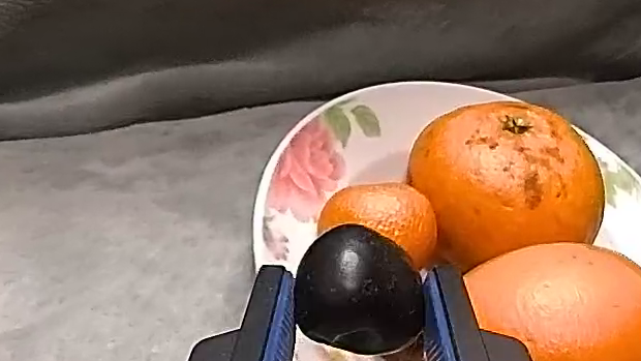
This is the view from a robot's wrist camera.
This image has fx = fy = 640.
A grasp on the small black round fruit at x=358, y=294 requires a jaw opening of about 24 mm.
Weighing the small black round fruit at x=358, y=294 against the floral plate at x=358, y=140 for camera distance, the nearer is the small black round fruit.
